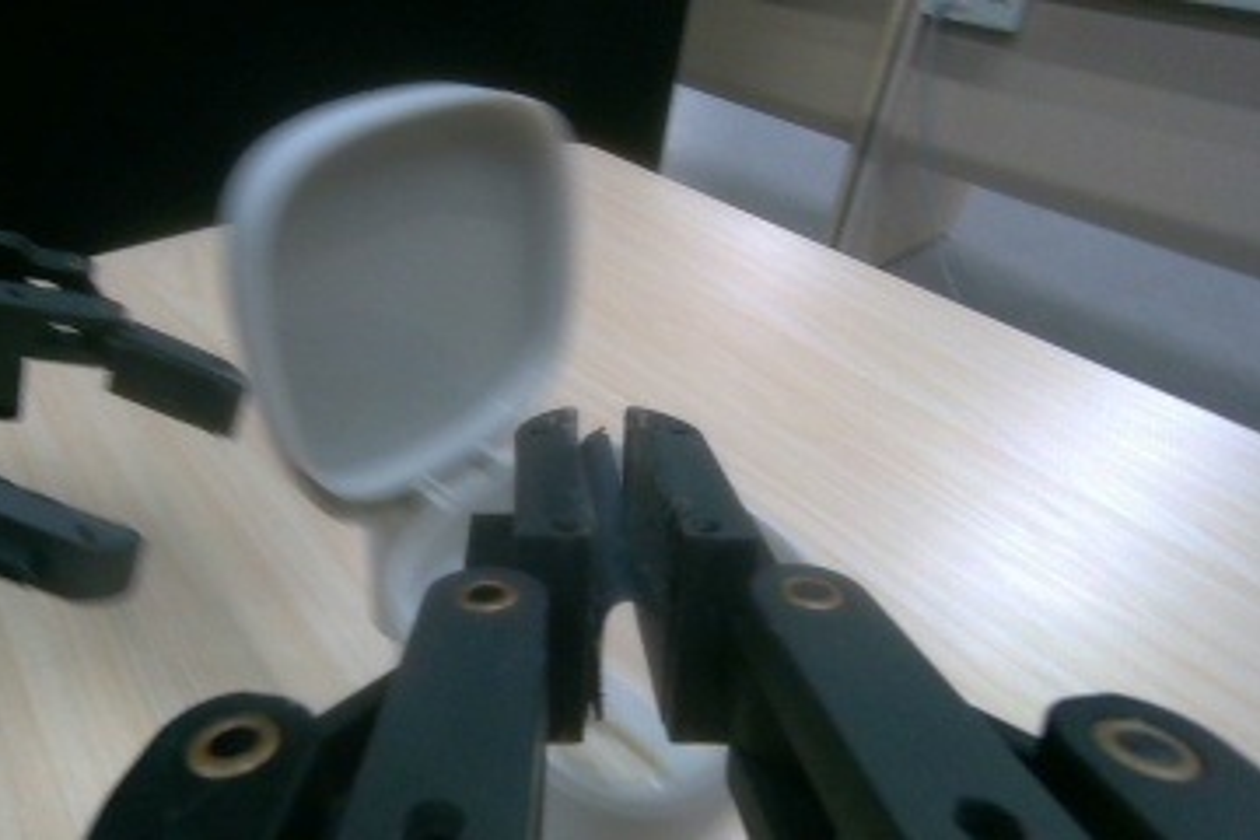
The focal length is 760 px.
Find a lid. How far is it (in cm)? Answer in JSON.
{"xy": [393, 201], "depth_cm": 13.1}
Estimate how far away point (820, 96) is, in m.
1.69
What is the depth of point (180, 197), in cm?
73.6
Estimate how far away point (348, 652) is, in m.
0.25
